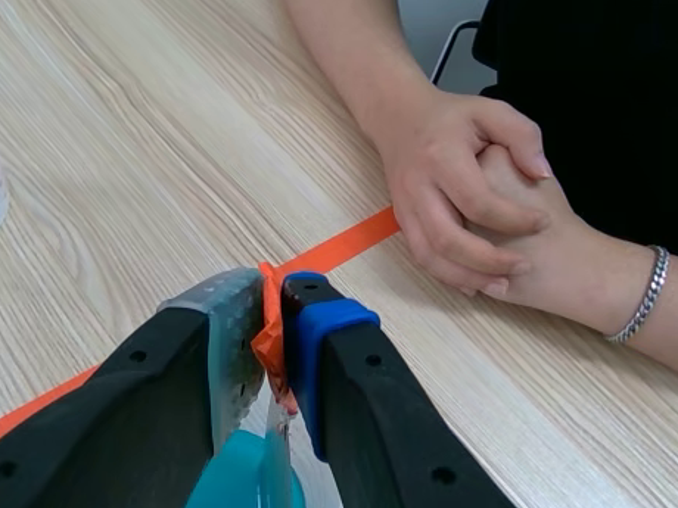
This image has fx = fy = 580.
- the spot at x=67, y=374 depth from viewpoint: 296 mm
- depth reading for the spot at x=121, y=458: 74 mm
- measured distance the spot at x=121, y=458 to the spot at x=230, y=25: 490 mm
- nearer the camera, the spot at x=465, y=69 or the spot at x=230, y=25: The spot at x=230, y=25
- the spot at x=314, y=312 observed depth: 105 mm
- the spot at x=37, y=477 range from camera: 60 mm
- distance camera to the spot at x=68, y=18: 475 mm
